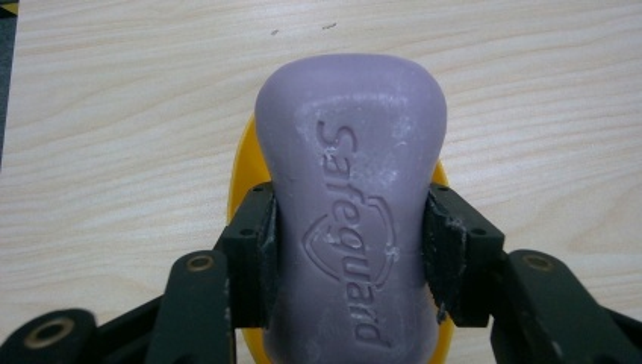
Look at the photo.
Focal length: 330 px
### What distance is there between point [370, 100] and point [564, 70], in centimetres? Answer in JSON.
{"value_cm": 19.2}

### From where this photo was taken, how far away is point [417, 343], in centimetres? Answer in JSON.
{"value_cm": 8.3}

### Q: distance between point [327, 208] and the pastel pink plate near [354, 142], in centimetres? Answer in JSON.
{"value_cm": null}

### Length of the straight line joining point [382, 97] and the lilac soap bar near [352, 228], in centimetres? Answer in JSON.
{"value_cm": 3.2}

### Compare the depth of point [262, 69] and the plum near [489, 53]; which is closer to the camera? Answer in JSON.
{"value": null}

